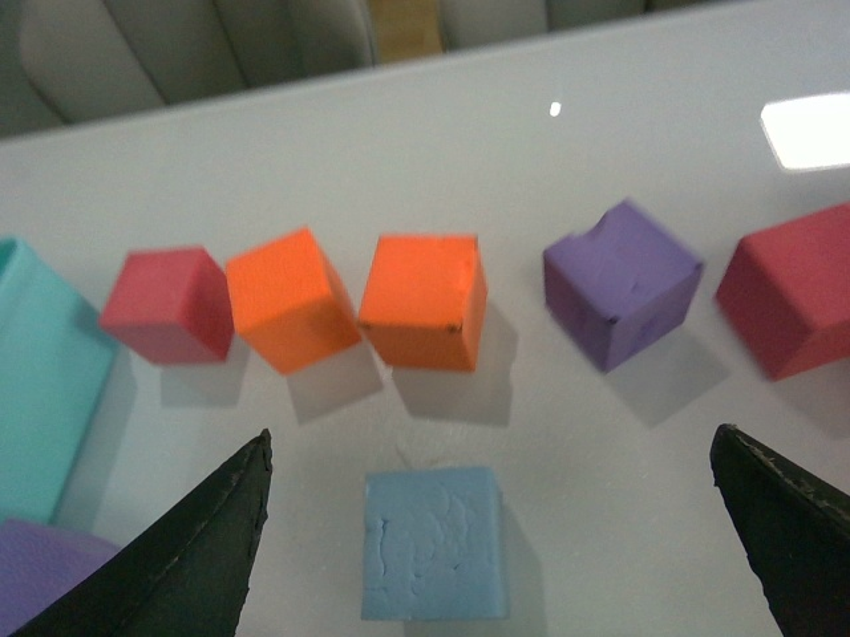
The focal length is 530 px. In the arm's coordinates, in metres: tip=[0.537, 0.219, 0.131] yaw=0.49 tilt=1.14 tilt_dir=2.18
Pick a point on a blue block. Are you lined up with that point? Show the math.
Blue block: at (432, 550)
Going straight down, the gripper lands at: (539, 593)
Offset right in the image ≈ -0.040 m
Offset up in the image ≈ 0.010 m
Image right, in the arm's axes = (cos(yaw), sin(yaw)) = (cos(0.49), sin(0.49)) = (0.882, 0.471)
Image up, in the arm's axes = (-sin(yaw), cos(yaw)) = (-0.471, 0.882)
Move = offset right × image right + offset up × image up = -0.040 × (0.882, 0.471) + 0.010 × (-0.471, 0.882) = (-0.040, -0.010) m
New position = tip + move = (0.537, 0.219) + (-0.040, -0.010) = (0.497, 0.209) m
Distance to move = √((-0.040)² + (-0.010)²) = 0.041 m
Lined up (within 0.02 m)? 0.041 ≥ 0.02, so no
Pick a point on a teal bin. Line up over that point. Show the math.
Teal bin: at (57, 354)
Going straight down, the gripper lands at: (539, 593)
Offset right in the image ≈ -0.300 m
Offset up in the image ≈ 0.141 m
Image right, in the arm's axes = (cos(yaw), sin(yaw)) = (cos(0.49), sin(0.49)) = (0.882, 0.471)
Image up, in the arm's axes = (-sin(yaw), cos(yaw)) = (-0.471, 0.882)
Move = offset right × image right + offset up × image up = -0.300 × (0.882, 0.471) + 0.141 × (-0.471, 0.882) = (-0.331, -0.017) m
New position = tip + move = (0.537, 0.219) + (-0.331, -0.017) = (0.206, 0.202) m
Distance to move = √((-0.331)² + (-0.017)²) = 0.331 m
Lined up to begin with (within 0.02 m)? 0.331 ≥ 0.02, so no
